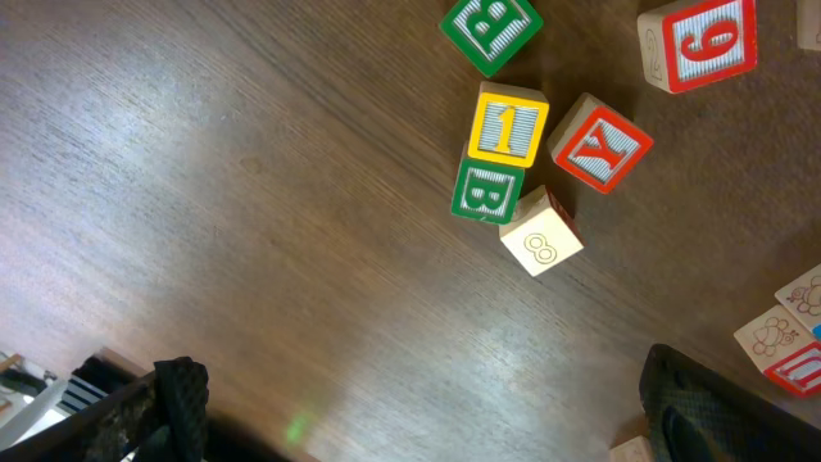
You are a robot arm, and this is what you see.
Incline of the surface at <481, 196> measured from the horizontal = 2°
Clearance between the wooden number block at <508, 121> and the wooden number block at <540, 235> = 2.1 cm
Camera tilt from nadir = 30°
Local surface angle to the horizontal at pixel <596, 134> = 4°
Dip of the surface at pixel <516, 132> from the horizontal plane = 2°
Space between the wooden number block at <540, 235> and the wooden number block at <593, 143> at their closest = 1.6 cm
